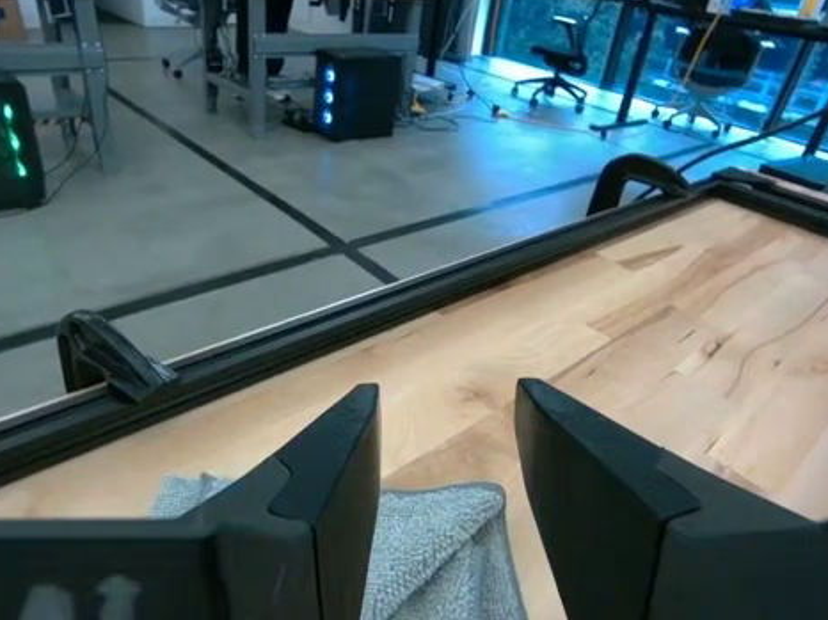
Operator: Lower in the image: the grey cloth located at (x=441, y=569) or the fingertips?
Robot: The grey cloth located at (x=441, y=569).
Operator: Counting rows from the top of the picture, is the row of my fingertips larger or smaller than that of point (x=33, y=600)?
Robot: Smaller.
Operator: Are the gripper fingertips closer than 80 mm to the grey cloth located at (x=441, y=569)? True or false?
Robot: False.
